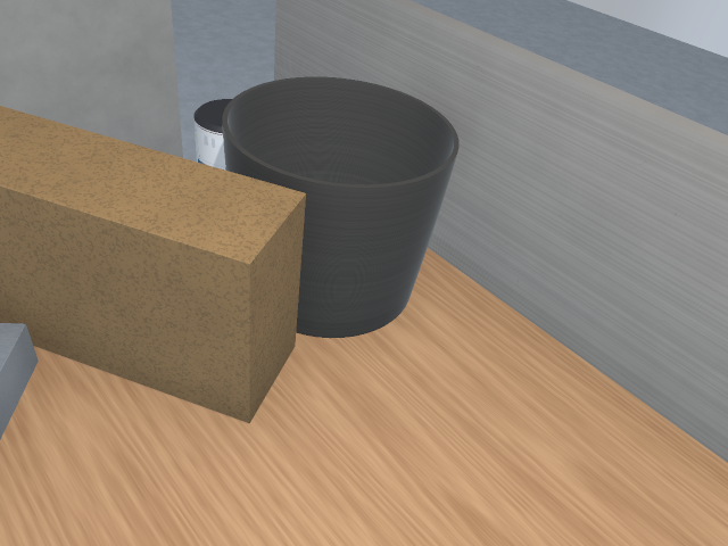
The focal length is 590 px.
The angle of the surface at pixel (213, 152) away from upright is 0 degrees.
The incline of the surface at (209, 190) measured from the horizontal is 0 degrees.
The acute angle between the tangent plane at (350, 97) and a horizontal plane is 88 degrees.
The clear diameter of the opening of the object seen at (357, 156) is 18.8 cm.
